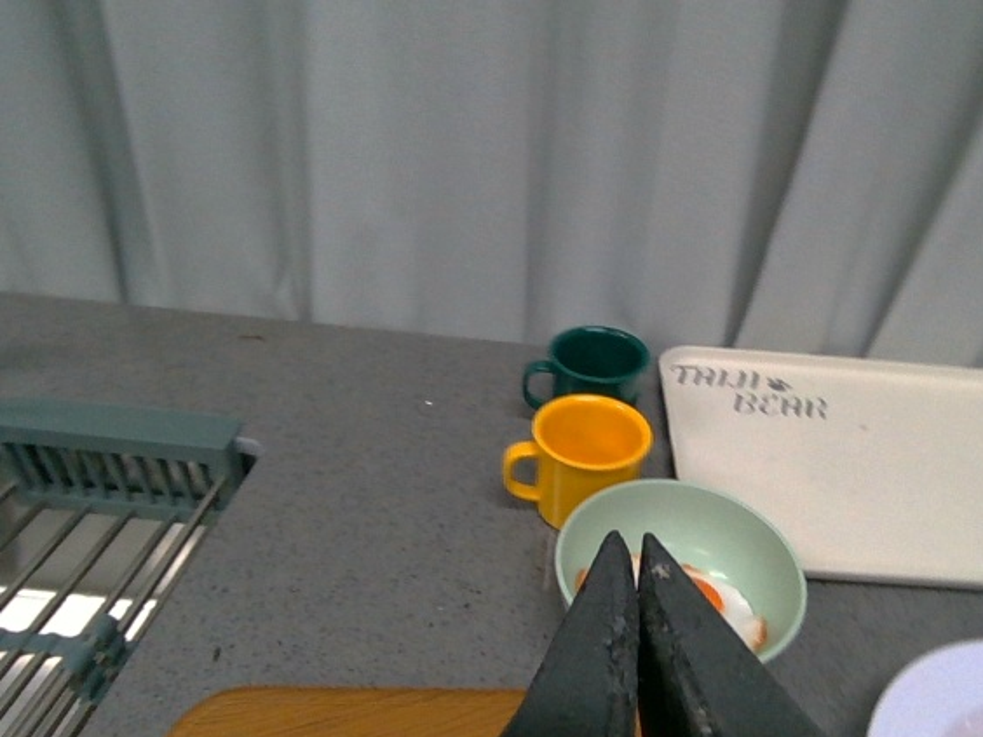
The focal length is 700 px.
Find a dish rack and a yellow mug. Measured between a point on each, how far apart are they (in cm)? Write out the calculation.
Dish rack: at (114, 492), depth ≈ 55.4 cm
Yellow mug: at (589, 445), depth ≈ 48.1 cm
Difference across the image ≈ 38.0 cm
Depth difference = 55.4 − 48.1 = 7.3 cm
Straight-line distance = √(difference across the image² + depth difference²) = √(38.0² + 7.3²) = 38.7 cm
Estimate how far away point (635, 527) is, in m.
0.428
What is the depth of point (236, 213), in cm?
61.9
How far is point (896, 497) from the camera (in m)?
0.518
